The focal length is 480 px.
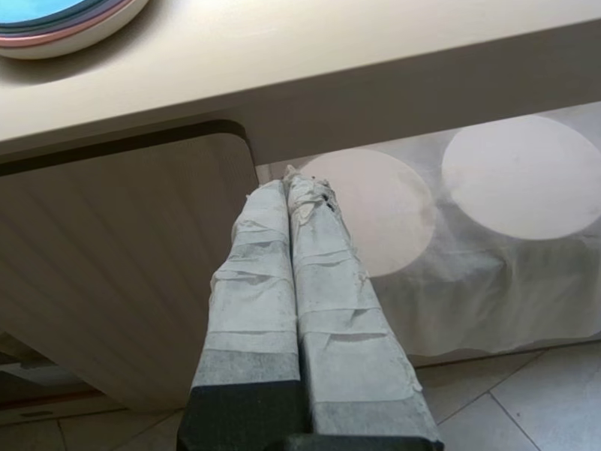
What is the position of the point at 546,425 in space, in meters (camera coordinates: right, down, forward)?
(0.504, 0.413, 1.043)

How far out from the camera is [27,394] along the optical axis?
1085 millimetres

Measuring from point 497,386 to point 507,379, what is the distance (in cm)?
2.9

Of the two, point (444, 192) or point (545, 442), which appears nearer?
point (444, 192)

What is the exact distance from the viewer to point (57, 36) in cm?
38.1

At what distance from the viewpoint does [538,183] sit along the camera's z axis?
31.29 inches

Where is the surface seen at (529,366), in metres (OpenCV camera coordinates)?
(0.500, 0.311, 1.111)

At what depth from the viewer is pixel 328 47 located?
0.38 m

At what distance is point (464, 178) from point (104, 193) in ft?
1.93

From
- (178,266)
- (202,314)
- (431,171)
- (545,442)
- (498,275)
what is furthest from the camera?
(545,442)

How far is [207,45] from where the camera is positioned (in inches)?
15.68

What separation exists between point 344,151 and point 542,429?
2.341ft

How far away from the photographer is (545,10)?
1.251 feet

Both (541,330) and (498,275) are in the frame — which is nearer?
(498,275)

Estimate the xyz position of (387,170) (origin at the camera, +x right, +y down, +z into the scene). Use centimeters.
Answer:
(14.6, -9.3, 83.7)

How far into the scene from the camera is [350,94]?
0.39m

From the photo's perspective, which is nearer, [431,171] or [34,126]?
[34,126]

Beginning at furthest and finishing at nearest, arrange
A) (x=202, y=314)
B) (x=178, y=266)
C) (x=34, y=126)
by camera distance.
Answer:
(x=202, y=314) > (x=178, y=266) > (x=34, y=126)

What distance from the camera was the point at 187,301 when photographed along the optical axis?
63.9 centimetres

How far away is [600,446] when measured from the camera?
1016mm

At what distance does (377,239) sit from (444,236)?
0.10m

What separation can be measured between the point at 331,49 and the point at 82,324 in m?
0.52

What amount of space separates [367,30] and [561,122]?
60.8cm
